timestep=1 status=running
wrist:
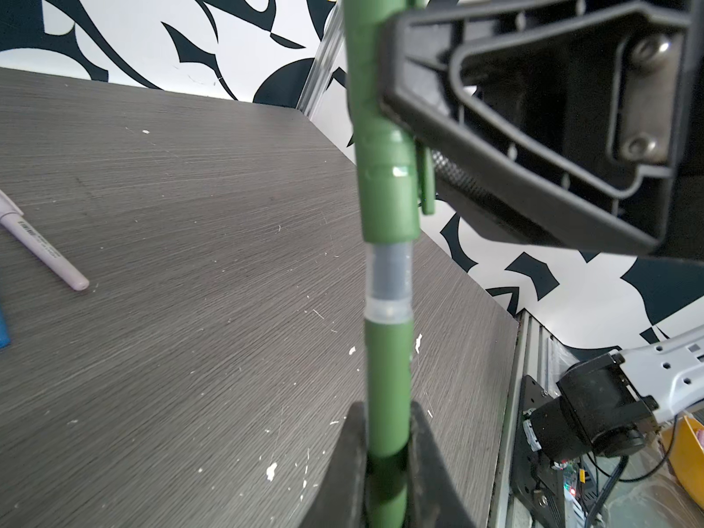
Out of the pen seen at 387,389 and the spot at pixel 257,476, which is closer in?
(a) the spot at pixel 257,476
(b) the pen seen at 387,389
(b) the pen seen at 387,389
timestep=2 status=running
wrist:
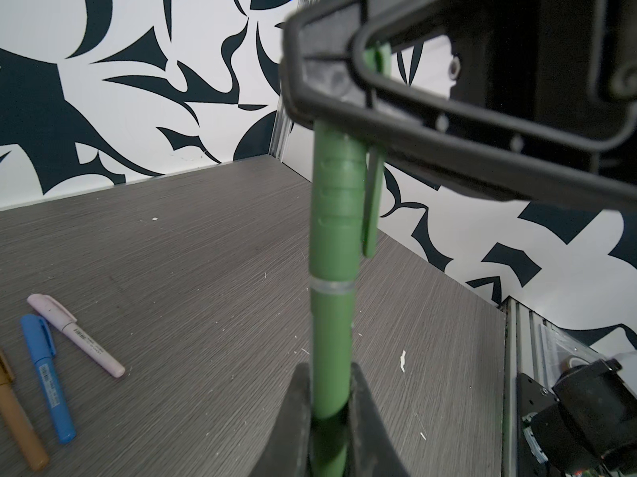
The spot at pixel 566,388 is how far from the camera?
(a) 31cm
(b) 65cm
(a) 31cm
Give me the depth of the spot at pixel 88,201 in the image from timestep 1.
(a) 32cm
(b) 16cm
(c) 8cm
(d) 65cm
(a) 32cm
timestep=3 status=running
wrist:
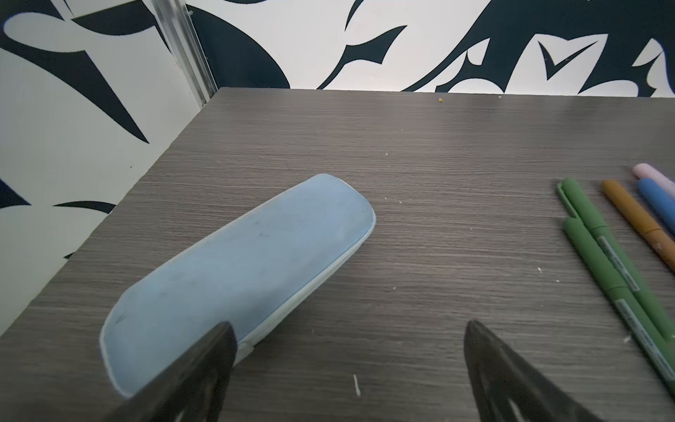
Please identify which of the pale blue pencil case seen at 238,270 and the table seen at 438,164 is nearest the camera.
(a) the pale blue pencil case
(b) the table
(a) the pale blue pencil case
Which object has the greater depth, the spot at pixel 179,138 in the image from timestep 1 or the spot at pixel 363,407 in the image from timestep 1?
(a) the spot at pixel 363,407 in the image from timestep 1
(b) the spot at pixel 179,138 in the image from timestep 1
(b) the spot at pixel 179,138 in the image from timestep 1
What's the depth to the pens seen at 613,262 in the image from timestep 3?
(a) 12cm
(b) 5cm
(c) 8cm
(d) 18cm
(d) 18cm
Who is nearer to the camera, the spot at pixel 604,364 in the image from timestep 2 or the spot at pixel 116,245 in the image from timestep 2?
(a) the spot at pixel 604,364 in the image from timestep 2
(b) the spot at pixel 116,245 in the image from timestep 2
(a) the spot at pixel 604,364 in the image from timestep 2
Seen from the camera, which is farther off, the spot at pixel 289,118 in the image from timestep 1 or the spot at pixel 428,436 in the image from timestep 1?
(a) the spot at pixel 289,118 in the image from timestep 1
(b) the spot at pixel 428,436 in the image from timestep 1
(a) the spot at pixel 289,118 in the image from timestep 1
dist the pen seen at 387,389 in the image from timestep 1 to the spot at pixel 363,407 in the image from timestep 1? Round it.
3cm.
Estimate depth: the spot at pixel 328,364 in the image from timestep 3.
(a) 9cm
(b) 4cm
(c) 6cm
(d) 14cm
(d) 14cm
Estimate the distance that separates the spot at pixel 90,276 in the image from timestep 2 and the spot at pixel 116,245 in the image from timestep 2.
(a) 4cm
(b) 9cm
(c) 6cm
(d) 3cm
(c) 6cm
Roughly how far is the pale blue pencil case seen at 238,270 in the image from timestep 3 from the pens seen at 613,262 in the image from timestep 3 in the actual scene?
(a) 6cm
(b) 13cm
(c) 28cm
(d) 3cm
(c) 28cm
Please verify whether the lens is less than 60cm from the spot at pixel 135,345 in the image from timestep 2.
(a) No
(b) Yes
(b) Yes
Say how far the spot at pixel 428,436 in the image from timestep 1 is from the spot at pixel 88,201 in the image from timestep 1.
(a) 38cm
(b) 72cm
(a) 38cm
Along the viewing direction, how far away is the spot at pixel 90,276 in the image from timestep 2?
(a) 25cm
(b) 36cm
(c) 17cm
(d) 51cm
(b) 36cm
